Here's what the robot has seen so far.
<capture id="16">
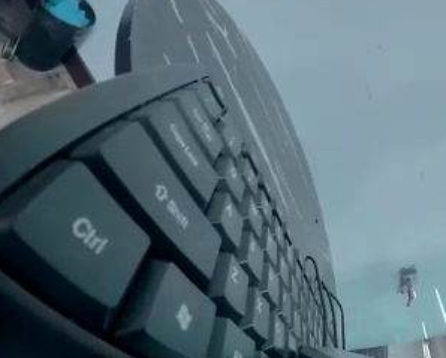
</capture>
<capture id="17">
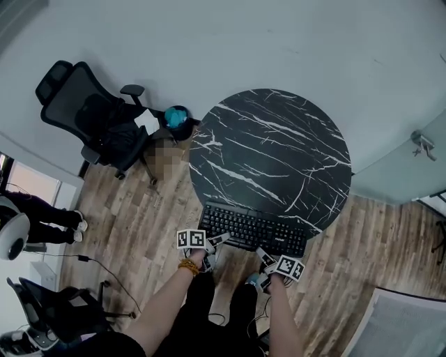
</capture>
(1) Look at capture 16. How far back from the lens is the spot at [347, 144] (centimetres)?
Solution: The distance from the camera to the spot at [347, 144] comes out to 75.4 cm.
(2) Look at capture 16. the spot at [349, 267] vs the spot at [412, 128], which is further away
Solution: Comparing the spot at [349, 267] with the spot at [412, 128], the object at greater depth is the spot at [349, 267].
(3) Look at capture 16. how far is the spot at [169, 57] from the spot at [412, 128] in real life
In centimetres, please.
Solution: The estimated distance from the spot at [169, 57] to the spot at [412, 128] is 85.6 cm.
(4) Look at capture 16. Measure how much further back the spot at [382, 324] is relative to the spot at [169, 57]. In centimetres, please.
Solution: Compared with the spot at [169, 57], the spot at [382, 324] is farther from the lens by 86.7 cm.
